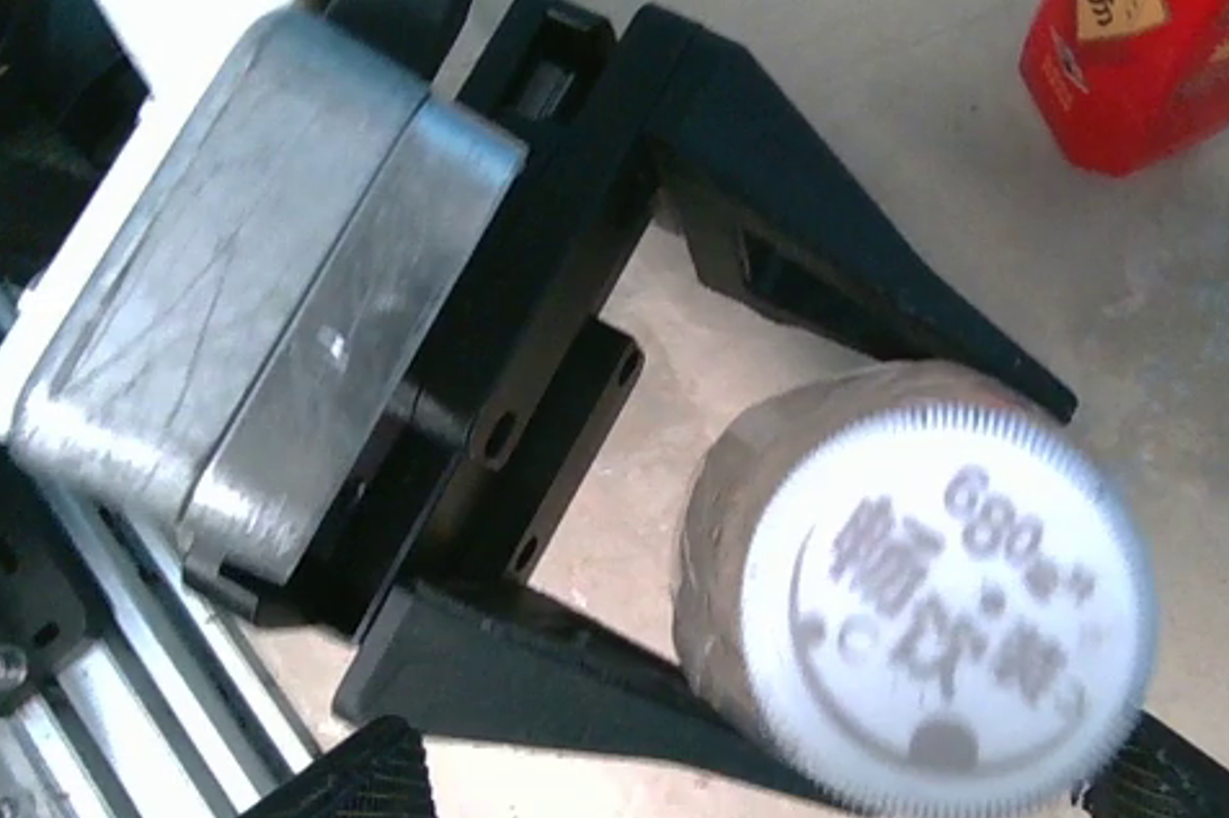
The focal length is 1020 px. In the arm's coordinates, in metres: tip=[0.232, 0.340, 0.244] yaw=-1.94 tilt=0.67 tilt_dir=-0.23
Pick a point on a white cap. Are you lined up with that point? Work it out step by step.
White cap: at (951, 623)
Going straight down, the gripper lands at: (841, 654)
Gap right in the picture ≈ 0.017 m
Gap up in the picture ≈ 0.014 m
Picture right, in the arm's axes = (cos(yaw), sin(yaw)) = (cos(-1.94), sin(-1.94)) = (-0.361, -0.933)
Picture up, in the arm's axes = (-sin(yaw), cos(yaw)) = (0.933, -0.361)
Move = gap right × picture right + gap up × picture up = 0.017 × (-0.361, -0.933) + 0.014 × (0.933, -0.361) = (0.007, -0.021) m
Goal = tip + move = (0.232, 0.340) + (0.007, -0.021) = (0.239, 0.319) m
Length of the move = √(0.007² + (-0.021)²) = 0.022 m
Lined up (within 0.02 m)? 0.022 ≥ 0.02, so no
